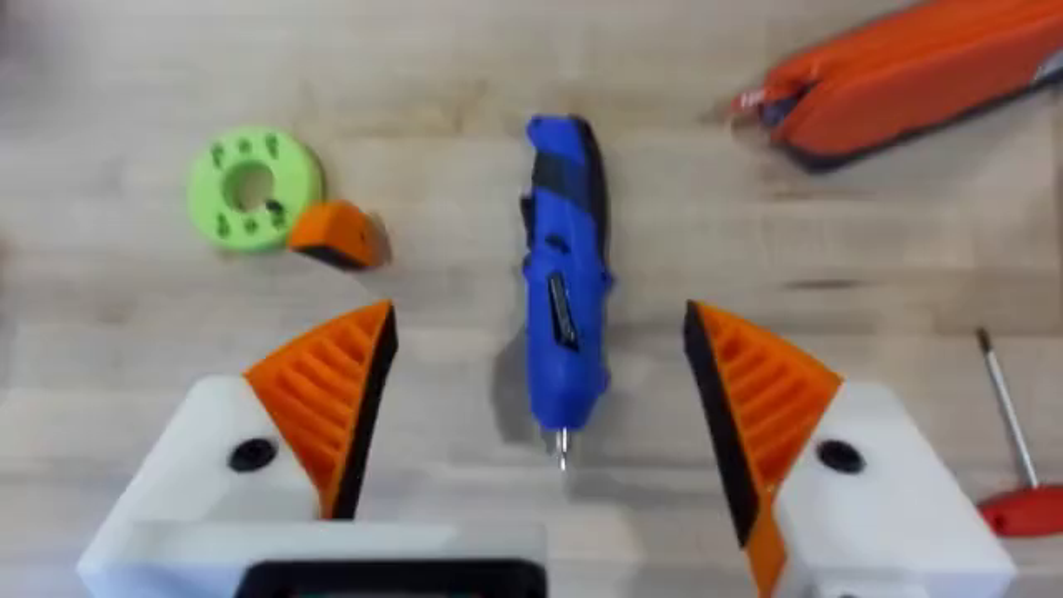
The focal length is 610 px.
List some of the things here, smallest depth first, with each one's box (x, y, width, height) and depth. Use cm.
- orange utility knife: [732, 0, 331, 171], 32.0 cm
- orange plastic block: [287, 201, 98, 70], 35.4 cm
- red handled screwdriver: [977, 329, 86, 209], 35.5 cm
- blue electric screwdriver: [520, 115, 93, 355], 37.5 cm
- green round ring: [188, 128, 134, 124], 41.2 cm

